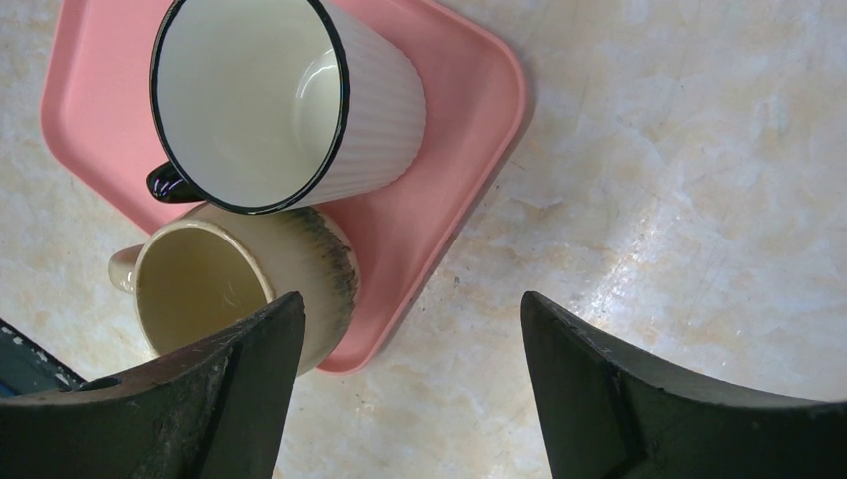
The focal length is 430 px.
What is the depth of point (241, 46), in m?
0.199
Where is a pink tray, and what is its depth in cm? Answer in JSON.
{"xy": [398, 222], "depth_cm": 25.3}
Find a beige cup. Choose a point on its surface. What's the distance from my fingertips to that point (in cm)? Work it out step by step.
Where the fingertips would meet: pixel (412, 302), depth ≈ 14.9 cm
Beige cup: pixel (222, 259), depth ≈ 22.8 cm
Ahead = object depth - fingertip depth = 22.8 - 14.9 = 7.9 cm
Right of the fingertips ≈ -10.3 cm
Down from the fingertips ≈ -1.1 cm
Total distance = √(ahead² + right² + down²) = √(7.9² + (-10.3)² + (-1.1)²) = 13.0 cm
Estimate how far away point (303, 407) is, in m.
0.304
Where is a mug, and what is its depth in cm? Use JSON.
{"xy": [290, 102], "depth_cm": 25.9}
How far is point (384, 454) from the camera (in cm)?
29.0
